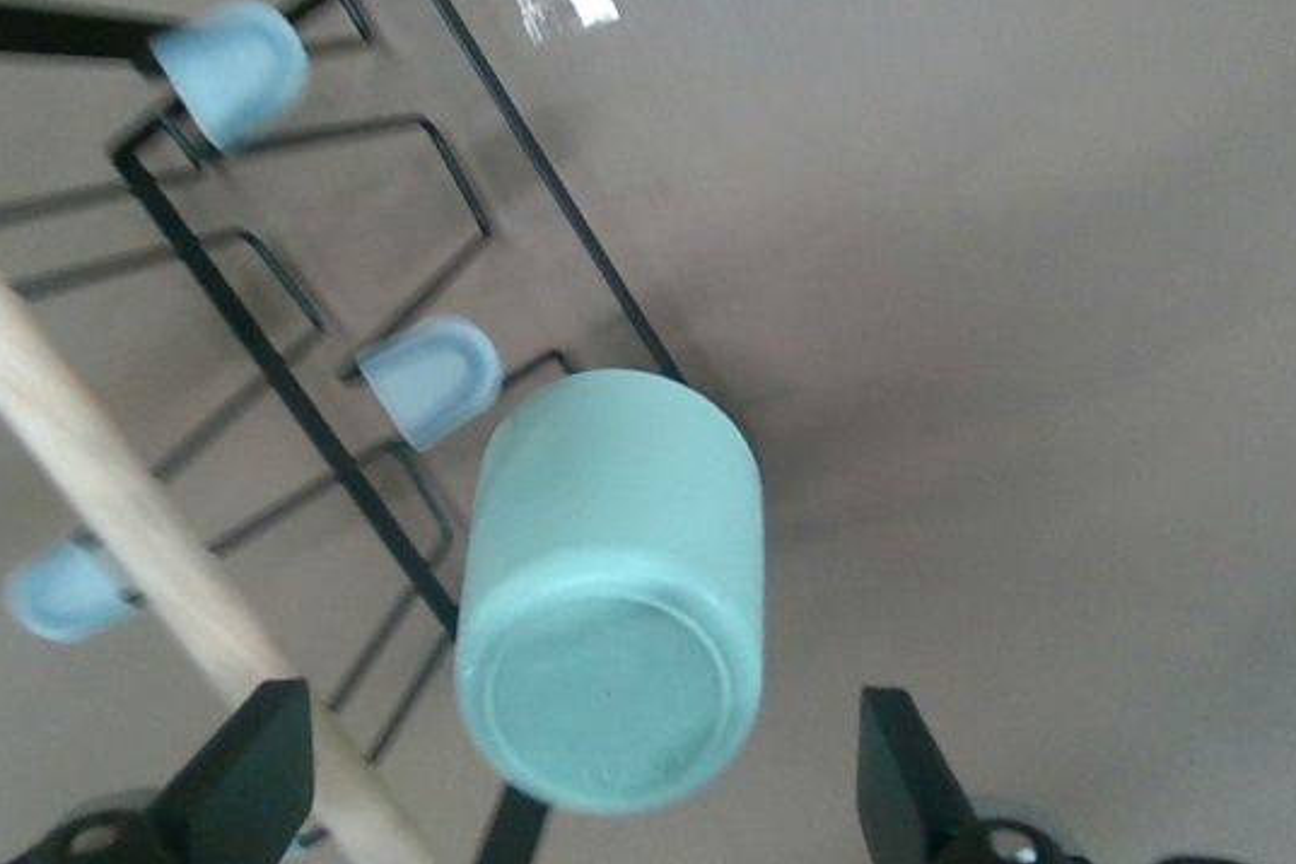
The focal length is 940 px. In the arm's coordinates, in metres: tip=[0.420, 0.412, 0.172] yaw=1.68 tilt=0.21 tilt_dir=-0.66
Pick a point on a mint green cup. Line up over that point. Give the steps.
Mint green cup: pixel (609, 640)
Going straight down, the gripper lands at: (615, 643)
Offset right in the image ≈ -0.002 m
Offset up in the image ≈ 0.000 m
Image right, in the arm's axes = (cos(yaw), sin(yaw)) = (cos(1.68), sin(1.68)) = (-0.109, 0.994)
Image up, in the arm's axes = (-sin(yaw), cos(yaw)) = (-0.994, -0.109)
Move = offset right · image right + offset up · image up = -0.002 · (-0.109, 0.994) + 0.000 · (-0.994, -0.109) = (0.000, -0.002) m
New position = tip + move = (0.420, 0.412) + (0.000, -0.002) = (0.420, 0.410) m
Distance to move = √(0.000² + (-0.002)²) = 0.002 m
Lined up before the move (within 0.02 m)? 0.002 < 0.02, so yes
